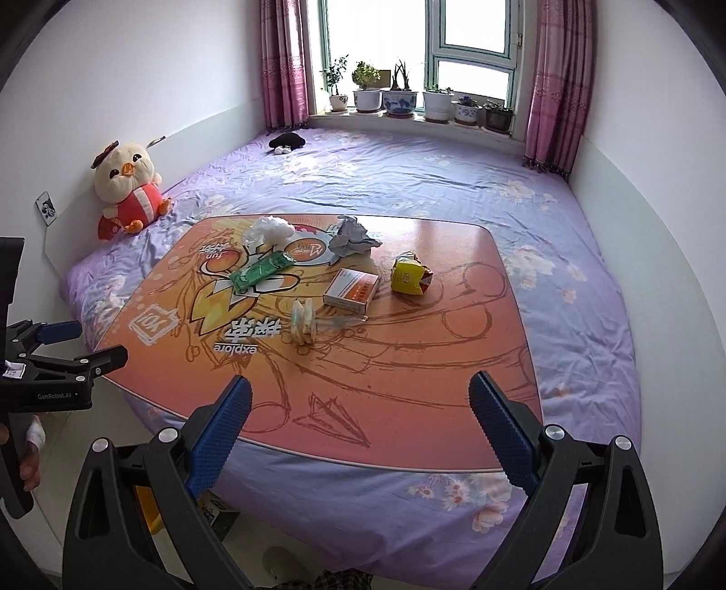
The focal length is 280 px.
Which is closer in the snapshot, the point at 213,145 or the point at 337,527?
the point at 337,527

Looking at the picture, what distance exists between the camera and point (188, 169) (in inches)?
51.56

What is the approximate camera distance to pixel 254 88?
1.46 metres

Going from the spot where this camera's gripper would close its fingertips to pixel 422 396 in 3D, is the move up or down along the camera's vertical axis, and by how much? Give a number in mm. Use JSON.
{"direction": "down", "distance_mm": 51}

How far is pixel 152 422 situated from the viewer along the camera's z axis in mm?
442

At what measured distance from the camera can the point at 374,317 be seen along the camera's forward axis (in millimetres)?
306

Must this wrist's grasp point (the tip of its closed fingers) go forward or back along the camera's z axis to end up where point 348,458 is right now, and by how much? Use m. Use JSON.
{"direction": "forward", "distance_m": 0.070}

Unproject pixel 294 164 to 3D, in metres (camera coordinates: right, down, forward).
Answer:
(-0.367, -0.728, 1.355)

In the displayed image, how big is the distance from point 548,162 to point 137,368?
6.224 feet

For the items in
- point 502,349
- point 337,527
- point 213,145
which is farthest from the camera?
point 213,145

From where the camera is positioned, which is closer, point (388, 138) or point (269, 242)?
point (269, 242)

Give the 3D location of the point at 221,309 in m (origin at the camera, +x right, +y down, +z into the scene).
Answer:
(-0.178, 0.013, 0.320)

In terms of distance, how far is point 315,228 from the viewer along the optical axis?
44.2 centimetres

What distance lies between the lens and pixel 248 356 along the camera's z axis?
27.2cm

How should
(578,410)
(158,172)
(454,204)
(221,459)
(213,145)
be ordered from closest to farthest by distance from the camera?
(221,459)
(578,410)
(454,204)
(158,172)
(213,145)

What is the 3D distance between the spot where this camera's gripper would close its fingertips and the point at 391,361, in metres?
0.14

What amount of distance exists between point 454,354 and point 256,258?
30.4 centimetres

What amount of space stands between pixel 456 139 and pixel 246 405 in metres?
1.85

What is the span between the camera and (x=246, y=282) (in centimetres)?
34.2

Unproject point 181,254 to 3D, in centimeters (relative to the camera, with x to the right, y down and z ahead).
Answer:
(-32.3, -8.0, 41.7)

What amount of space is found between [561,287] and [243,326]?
80.8 centimetres

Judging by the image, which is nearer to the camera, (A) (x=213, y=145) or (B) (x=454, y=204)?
(B) (x=454, y=204)

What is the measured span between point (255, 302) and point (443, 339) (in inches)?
8.86

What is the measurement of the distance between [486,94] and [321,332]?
1.91 m

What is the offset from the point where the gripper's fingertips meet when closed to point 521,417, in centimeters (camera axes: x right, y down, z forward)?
(5.3, 0.4, -5.2)

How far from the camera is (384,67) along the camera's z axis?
1410 millimetres

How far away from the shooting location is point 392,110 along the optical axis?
4.918 ft
